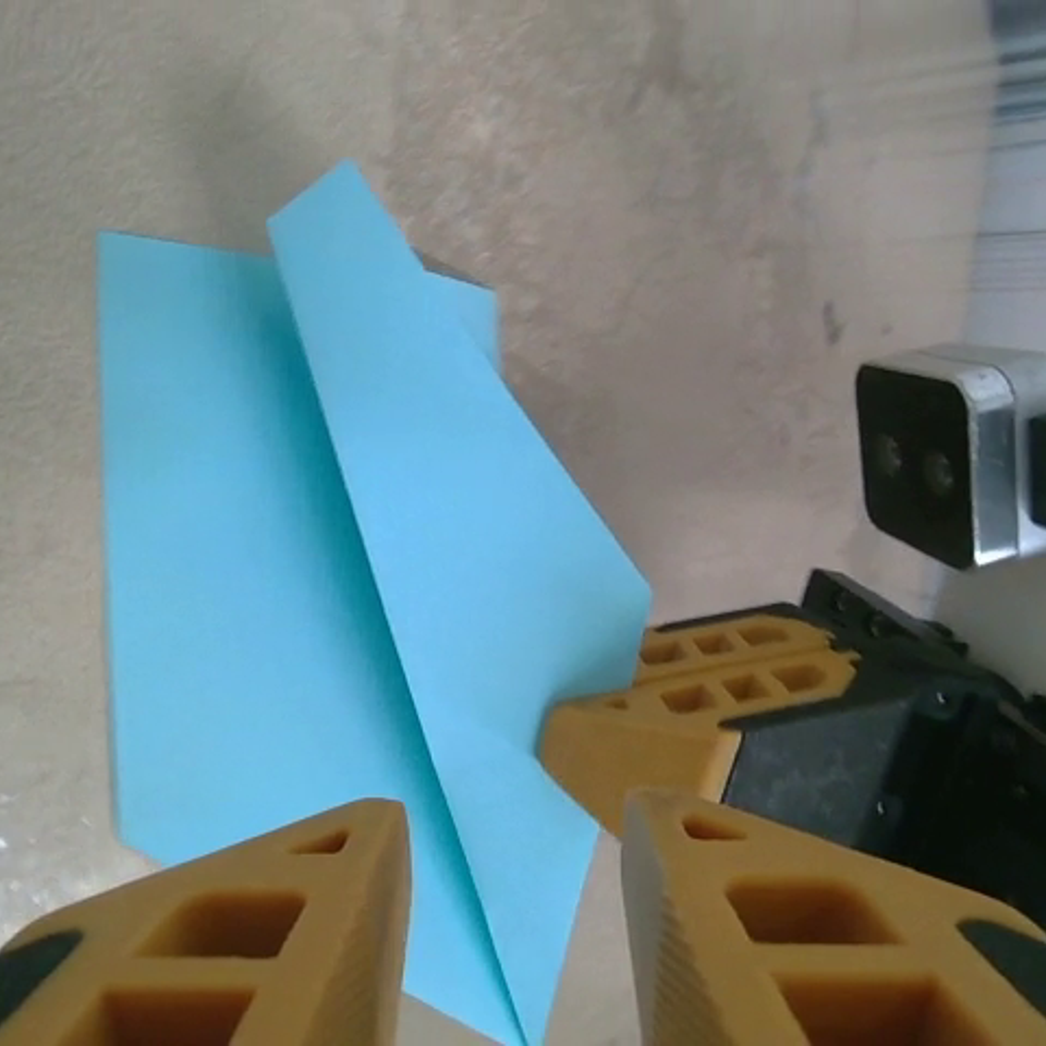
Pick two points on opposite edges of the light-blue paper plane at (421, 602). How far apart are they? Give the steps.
Actual span ~ 10.0 cm
Endpoints: (107, 612), (647, 596)
Apparent span = sqrt((647 - 107)**2 + (612 - 596)**2) = 540 px
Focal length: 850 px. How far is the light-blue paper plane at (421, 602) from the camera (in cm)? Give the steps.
Depth = focal length * actual span / apparent span = 850 * 10.0 / 540 = 15.7 cm
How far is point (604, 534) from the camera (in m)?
0.165
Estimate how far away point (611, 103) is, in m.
0.234
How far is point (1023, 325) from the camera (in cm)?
68.7
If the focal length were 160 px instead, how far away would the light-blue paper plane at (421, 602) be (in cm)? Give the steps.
Depth = focal length * actual span / apparent span = 160 * 10.0 / 540 = 3.0 cm
